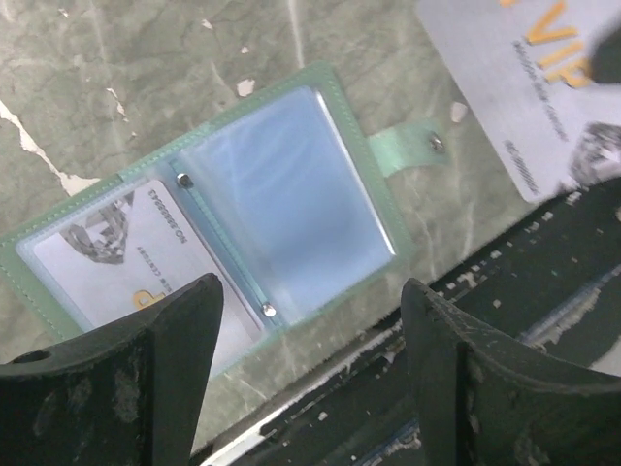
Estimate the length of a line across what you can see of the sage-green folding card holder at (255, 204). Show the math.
Real size ≈ 19.8 cm
Edge pixels: (57, 334), (430, 122)
Size in pixels = √((430 − 57)² + (334 − 122)²) = 429 px
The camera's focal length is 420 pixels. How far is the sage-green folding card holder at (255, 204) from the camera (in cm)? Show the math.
Distance = focal length × real size ÷ size in pixels = 420 × 19.8 ÷ 429 = 19.4 cm
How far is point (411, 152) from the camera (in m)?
0.210
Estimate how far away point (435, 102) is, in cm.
20.8
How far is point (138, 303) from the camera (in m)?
0.174
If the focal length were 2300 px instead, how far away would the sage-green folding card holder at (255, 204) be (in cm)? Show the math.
Distance = focal length × real size ÷ size in pixels = 2300 × 19.8 ÷ 429 = 106.2 cm
